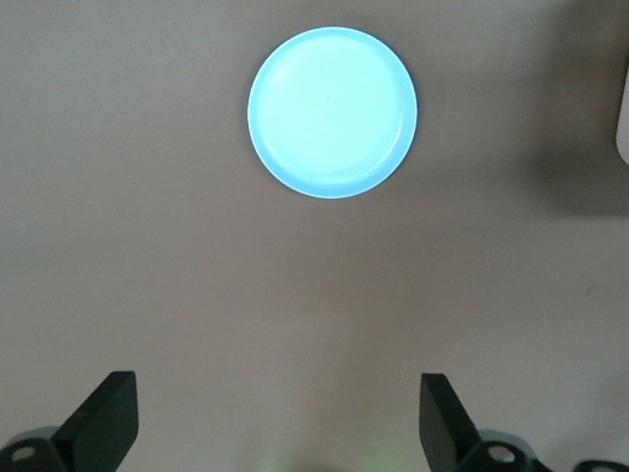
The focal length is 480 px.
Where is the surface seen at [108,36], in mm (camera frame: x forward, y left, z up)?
(515, 226, 219)

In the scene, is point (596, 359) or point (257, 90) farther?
point (596, 359)

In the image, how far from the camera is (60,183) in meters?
0.57

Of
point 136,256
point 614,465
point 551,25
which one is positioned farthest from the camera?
point 136,256

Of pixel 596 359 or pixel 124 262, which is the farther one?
pixel 596 359

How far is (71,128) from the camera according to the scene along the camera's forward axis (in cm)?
55.0

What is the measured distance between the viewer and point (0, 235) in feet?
1.96

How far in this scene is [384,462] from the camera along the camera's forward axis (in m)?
0.71

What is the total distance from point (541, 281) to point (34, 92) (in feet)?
2.13

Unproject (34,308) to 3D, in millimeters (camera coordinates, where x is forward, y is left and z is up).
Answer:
(633, 372, -96)

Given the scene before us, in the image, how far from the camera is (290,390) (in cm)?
67.2

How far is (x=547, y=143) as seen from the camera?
1.805 ft

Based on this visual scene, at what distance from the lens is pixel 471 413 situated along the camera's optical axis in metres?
0.68

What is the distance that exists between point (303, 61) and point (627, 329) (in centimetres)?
53.5

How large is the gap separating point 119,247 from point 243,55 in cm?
28.2

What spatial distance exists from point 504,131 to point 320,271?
0.27 metres

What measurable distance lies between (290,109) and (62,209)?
307 mm

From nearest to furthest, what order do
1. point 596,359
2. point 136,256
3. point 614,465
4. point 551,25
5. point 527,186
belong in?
point 614,465 < point 551,25 < point 527,186 < point 136,256 < point 596,359

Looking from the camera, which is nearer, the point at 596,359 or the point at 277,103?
the point at 277,103

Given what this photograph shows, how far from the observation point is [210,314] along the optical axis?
63.3 centimetres

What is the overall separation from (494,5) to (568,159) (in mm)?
195

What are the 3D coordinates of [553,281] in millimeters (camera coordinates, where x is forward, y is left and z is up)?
(610, -301, -57)

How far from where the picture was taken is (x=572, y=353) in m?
0.65
